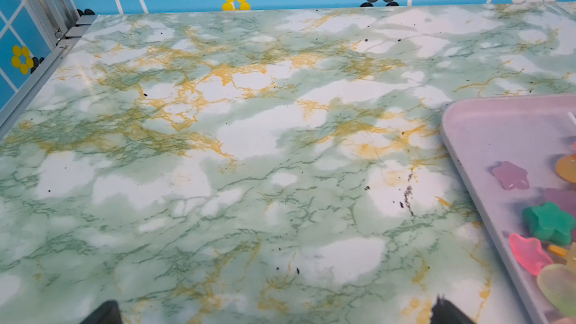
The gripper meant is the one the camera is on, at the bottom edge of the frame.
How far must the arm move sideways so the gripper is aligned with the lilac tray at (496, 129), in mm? right by 177
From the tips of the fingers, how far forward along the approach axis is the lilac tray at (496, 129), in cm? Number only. 16.1
